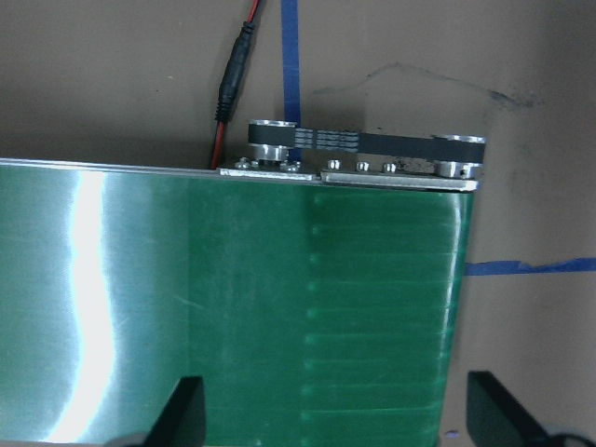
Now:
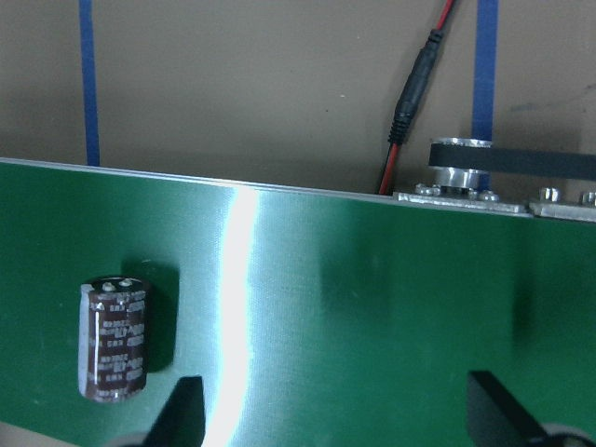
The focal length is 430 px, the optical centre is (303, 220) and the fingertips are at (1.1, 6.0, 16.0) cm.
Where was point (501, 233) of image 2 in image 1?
[299, 197]
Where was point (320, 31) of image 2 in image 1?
[145, 16]
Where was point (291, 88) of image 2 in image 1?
[122, 70]
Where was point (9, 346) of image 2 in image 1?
out of view
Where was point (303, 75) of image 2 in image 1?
[131, 58]
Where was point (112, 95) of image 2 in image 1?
out of view
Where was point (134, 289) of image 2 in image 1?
out of view
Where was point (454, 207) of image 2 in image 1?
[264, 178]
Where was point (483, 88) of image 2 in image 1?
[291, 73]
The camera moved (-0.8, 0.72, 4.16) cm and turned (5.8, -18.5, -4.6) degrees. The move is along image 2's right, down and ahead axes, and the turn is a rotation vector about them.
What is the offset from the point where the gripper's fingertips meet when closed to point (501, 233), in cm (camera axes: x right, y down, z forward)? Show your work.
In image 1: (299, 197)
Lens distortion: small
Without the rotation = (299, 197) rotated by (-5.8, 18.5, 4.6) degrees = (443, 246)
Shift in x = 443 − 501 = -58 px
Pixels from centre = 443 − 303 = 140 px
Depth = (focal length × move right − pixels from centre × move ahead) ÷ shift = (430 × (-0.8) − 140 × 4.16) ÷ (-58) = (-344 − 582.4) ÷ (-58) = -926.4 ÷ (-58) = 16.0 cm
Right of the camera = (x − centre x) × depth ÷ focal length = (501 − 303) × 16.0 ÷ 430 = 7.4 cm
Down from the camera = (y − centre y) × depth ÷ focal length = (233 − 220) × 16.0 ÷ 430 = 0.5 cm
Offset = (right, down, depth) − fingertips = (7.4, 0.5, 16.0) − (1.1, 6.0, 16.0) = (6.3, -5.5, 0.0) cm
Between the fingers? no
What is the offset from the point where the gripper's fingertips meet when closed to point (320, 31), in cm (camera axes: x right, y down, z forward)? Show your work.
In image 1: (145, 16)
Lens distortion: small
Without the rotation = (145, 16) rotated by (-5.8, 18.5, 4.6) degrees = (307, 71)
Shift in y = 71 − 31 = 40 px
Pixels from centre = 71 − 220 = -149 px
Depth = (focal length × move down − pixels from centre × move ahead) ÷ shift = (430 × 0.72 − (-149) × 4.16) ÷ 40 = (309.6 − (-619.84)) ÷ 40 = 929.44 ÷ 40 = 23.2 cm
Right of the camera = (x − centre x) × depth ÷ focal length = (320 − 303) × 23.2 ÷ 430 = 0.9 cm
Down from the camera = (y − centre y) × depth ÷ focal length = (31 − 220) × 23.2 ÷ 430 = -10.2 cm
Offset = (right, down, depth) − fingertips = (0.9, -10.2, 23.2) − (1.1, 6.0, 16.0) = (-0.2, -16.2, 7.2) cm
Between the fingers? no
